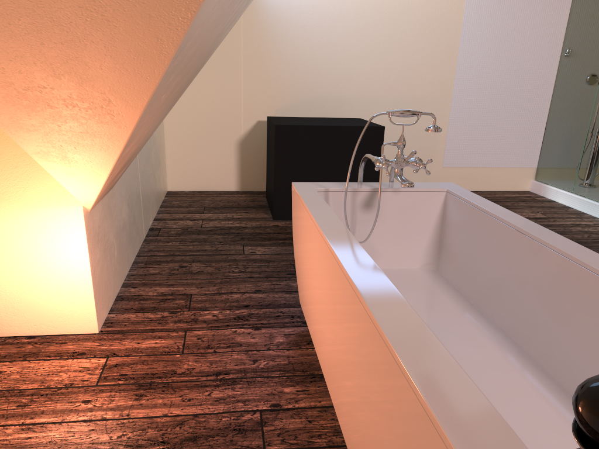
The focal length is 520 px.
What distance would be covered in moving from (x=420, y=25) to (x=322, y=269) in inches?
160

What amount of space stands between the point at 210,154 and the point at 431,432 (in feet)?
15.0

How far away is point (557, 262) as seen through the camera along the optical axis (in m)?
1.60

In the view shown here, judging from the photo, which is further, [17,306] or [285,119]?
[285,119]

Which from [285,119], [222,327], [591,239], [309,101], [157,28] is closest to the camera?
[157,28]

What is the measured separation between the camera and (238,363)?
215 cm

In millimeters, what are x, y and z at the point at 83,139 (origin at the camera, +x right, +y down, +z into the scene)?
(-604, -297, 1454)

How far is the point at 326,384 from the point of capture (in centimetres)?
203

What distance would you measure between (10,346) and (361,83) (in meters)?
3.93

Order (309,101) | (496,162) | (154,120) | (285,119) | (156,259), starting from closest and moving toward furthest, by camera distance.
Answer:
(154,120), (156,259), (285,119), (309,101), (496,162)

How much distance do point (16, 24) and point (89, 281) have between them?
149 cm

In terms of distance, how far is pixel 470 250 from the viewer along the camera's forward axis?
2.17 meters

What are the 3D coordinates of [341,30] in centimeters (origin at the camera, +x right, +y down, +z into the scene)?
(39, -202, 488)

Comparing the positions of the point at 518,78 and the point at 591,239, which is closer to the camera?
the point at 591,239

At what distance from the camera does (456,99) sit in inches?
206

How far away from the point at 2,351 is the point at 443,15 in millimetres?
4644

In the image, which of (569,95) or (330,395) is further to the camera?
(569,95)

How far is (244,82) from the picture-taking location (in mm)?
4904

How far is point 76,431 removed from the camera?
1.73 m

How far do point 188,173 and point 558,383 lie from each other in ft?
13.7

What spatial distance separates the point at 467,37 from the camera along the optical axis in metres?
5.04

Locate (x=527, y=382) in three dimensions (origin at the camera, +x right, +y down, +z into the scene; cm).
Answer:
(68, 41, 155)

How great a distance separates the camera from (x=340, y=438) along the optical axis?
1739mm
